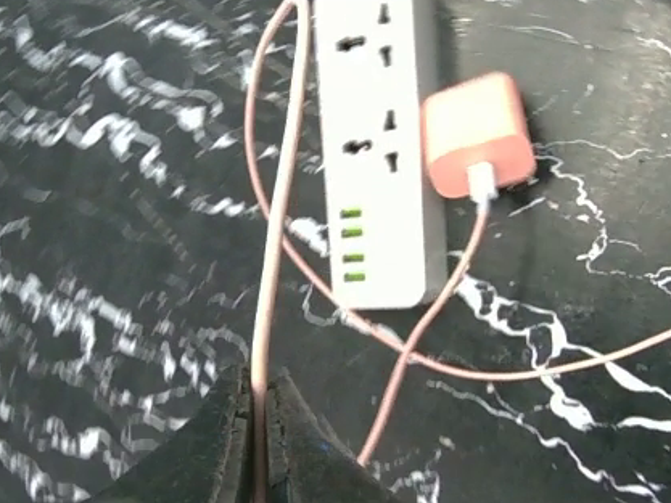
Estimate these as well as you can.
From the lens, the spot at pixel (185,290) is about 43.5cm away.
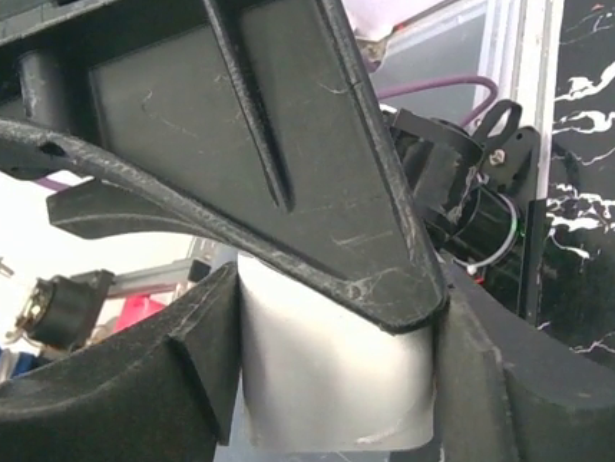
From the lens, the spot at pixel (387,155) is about 11.9cm away.
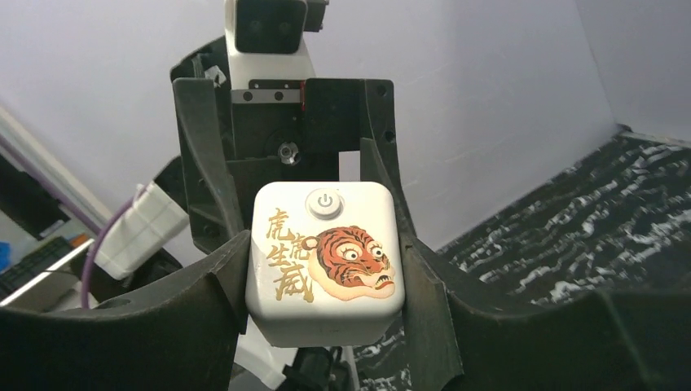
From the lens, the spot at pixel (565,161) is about 77.7cm away.
